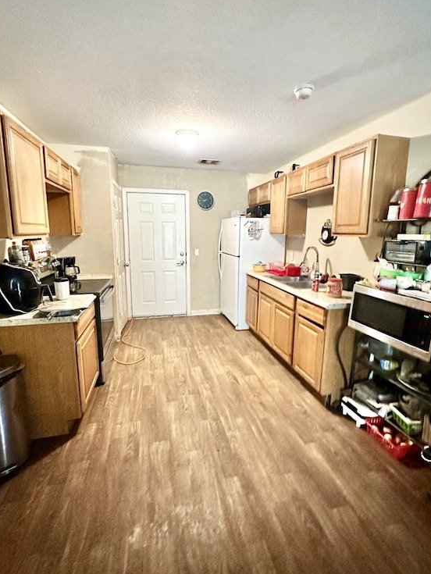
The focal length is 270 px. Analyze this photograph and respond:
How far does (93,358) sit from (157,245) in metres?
2.36

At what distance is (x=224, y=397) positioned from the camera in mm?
2437

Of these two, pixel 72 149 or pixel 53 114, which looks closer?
pixel 53 114

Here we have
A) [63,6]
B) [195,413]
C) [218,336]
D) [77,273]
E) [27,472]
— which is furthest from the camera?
[218,336]

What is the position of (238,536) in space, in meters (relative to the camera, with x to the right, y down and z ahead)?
(0.11, 1.20, 1.35)

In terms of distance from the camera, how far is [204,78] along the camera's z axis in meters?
1.67

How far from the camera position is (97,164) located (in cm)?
323

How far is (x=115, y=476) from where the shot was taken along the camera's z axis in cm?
168

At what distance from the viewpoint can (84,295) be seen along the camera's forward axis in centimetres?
238

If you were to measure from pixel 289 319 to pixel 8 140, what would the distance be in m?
2.63

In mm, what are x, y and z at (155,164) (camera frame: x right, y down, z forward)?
(-904, -1877, 3953)

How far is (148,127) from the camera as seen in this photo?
250 cm

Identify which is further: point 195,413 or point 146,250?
point 146,250

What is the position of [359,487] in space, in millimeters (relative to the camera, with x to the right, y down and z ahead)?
(842, 1163, 1606)

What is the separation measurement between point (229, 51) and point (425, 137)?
1.55 meters

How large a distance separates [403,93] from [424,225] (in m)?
0.96

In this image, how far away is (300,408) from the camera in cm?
231

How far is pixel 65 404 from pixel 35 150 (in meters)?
1.92

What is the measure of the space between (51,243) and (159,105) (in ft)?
7.06

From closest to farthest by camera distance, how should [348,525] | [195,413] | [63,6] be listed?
[63,6], [348,525], [195,413]

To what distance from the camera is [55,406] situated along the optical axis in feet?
6.41

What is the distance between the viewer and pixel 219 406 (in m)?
2.31

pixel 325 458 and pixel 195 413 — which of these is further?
pixel 195 413
